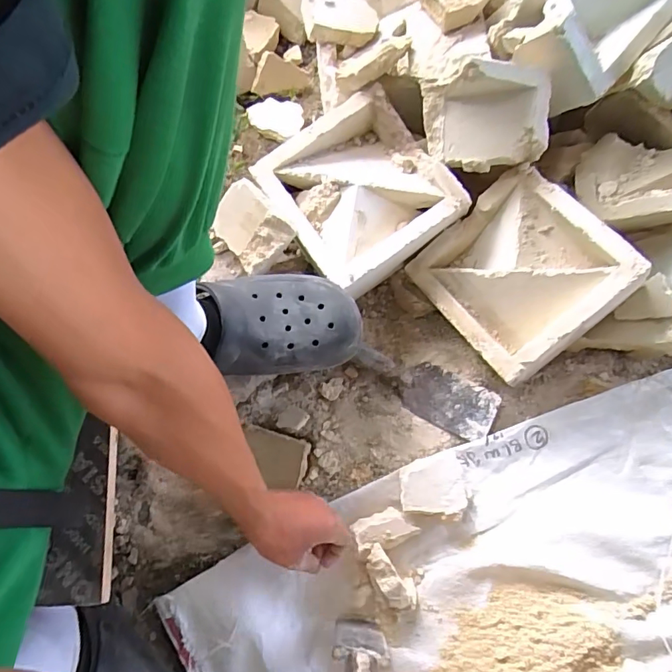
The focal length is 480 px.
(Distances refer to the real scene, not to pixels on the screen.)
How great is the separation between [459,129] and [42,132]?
50.3 centimetres

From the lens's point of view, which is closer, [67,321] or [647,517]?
[67,321]

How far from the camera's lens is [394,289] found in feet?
2.226

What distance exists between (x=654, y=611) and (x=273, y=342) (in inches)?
20.80

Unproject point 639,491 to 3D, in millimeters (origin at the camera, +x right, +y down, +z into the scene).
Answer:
(368, 188, 587)

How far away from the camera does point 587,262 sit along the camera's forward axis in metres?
0.574

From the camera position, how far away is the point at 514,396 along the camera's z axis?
2.080 feet

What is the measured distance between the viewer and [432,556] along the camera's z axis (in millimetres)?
572

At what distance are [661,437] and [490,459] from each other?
0.708 feet

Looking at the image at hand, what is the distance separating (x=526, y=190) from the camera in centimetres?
58.8

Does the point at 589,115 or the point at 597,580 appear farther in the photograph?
the point at 589,115

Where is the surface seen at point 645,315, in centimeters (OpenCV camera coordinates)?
(38.2, -2.5, 59.9)

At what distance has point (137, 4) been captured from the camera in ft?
0.555

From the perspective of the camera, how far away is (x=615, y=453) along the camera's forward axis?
1.975ft

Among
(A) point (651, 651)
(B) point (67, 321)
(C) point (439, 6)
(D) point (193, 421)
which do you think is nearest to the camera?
(B) point (67, 321)

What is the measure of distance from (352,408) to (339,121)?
36.4cm

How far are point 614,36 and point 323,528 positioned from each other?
693mm

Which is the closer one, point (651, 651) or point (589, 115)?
point (651, 651)

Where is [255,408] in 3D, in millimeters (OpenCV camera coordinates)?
(-101, 92, 614)

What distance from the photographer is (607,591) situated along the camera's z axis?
0.552m

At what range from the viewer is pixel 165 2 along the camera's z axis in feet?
0.559

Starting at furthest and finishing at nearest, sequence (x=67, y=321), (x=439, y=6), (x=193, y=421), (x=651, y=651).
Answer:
(x=439, y=6) → (x=651, y=651) → (x=193, y=421) → (x=67, y=321)

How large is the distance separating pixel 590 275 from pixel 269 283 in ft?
1.193
